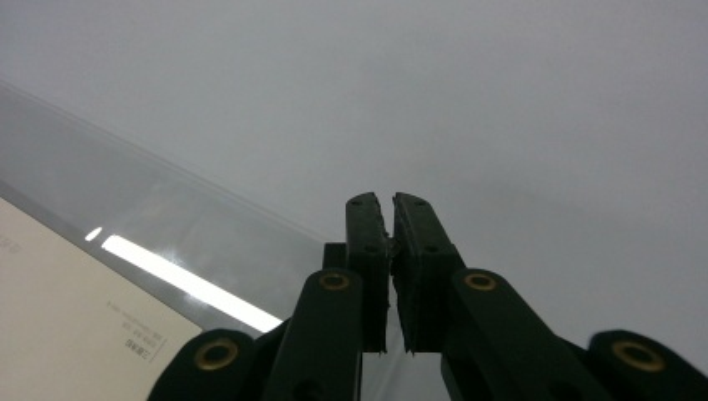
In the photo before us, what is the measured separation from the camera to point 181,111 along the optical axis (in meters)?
0.189

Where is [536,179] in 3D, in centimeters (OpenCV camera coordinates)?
(8.4, -0.9, 16.6)

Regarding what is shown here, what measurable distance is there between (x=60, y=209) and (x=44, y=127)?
51mm

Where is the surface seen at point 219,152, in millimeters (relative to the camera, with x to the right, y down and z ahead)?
(-66, -23, 179)

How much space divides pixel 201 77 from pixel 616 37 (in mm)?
223

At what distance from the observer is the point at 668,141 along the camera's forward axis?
17.0 centimetres

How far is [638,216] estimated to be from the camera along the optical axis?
15.8cm

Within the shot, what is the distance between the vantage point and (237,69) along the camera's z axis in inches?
7.73

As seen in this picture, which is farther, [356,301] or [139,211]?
[139,211]

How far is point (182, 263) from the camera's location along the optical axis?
160 mm

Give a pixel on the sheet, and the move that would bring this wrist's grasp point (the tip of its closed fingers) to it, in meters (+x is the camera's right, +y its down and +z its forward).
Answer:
(67, 308), offset (-0.132, 0.040, 0.043)

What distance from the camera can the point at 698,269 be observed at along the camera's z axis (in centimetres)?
14.9

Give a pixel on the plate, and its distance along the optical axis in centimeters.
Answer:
(167, 218), 16.8 centimeters

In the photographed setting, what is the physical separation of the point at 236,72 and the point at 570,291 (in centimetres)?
19.2

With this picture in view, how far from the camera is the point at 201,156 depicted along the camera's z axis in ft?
0.585

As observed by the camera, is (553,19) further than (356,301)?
Yes

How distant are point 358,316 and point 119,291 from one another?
141 mm

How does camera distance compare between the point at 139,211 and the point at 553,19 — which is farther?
the point at 553,19

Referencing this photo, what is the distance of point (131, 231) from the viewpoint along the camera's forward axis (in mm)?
166
